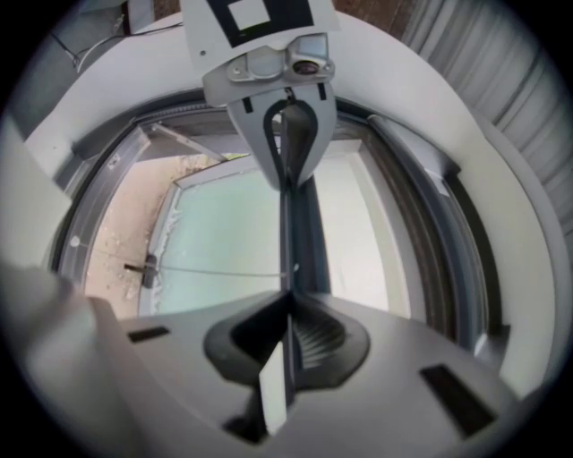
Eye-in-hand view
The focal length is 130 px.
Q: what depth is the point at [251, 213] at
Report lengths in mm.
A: 378 mm.
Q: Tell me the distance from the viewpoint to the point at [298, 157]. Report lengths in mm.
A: 137 mm.
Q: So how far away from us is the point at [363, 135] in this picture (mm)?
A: 333 mm.
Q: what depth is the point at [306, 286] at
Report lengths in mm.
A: 118 mm.
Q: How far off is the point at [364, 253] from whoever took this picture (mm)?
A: 271 mm.
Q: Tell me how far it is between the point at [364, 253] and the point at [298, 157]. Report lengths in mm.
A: 246 mm.
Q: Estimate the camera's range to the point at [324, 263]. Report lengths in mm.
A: 123 mm.
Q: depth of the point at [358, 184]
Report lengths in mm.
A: 350 mm.
